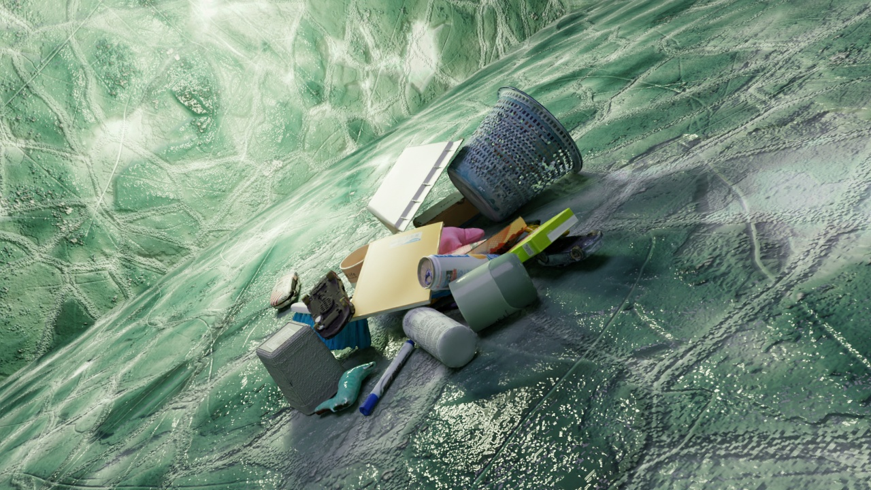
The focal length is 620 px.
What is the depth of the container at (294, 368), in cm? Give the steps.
Edge pixels: (275, 333), (327, 399)
True size across the line of sight ≈ 13.2 cm
Size in the image = √((327 − 275)² + (399 − 333)²) = 84 px
Depth = focal length × true size / size in the image = 620 × 13.2 / 84 = 97.4 cm
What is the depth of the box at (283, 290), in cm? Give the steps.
Edge pixels: (296, 272), (274, 308)
True size across the line of sight ≈ 10.2 cm
Size in the image = √((296 − 274)² + (308 − 272)²) = 42 px
Depth = focal length × true size / size in the image = 620 × 10.2 / 42 = 150.6 cm
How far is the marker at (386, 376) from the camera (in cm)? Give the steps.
Edge pixels: (413, 341), (362, 414)
True size across the line of sight ≈ 12.9 cm
Size in the image = √((413 − 362)² + (414 − 341)²) = 89 px
Depth = focal length × true size / size in the image = 620 × 12.9 / 89 = 89.9 cm
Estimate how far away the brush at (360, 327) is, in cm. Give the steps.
Edge pixels: (293, 320), (451, 297)
True size across the line of sight ≈ 26.4 cm
Size in the image = √((451 − 293)² + (320 − 297)²) = 160 px
Depth = focal length × true size / size in the image = 620 × 26.4 / 160 = 102.3 cm
